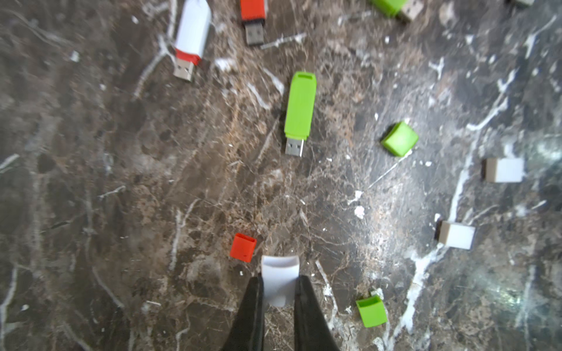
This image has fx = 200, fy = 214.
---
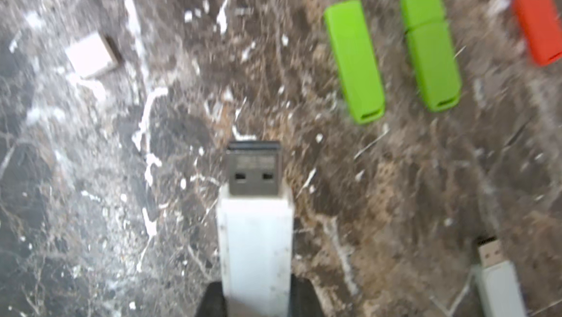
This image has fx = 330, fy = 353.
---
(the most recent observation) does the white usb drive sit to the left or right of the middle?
Right

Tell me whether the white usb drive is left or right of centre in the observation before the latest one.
Left

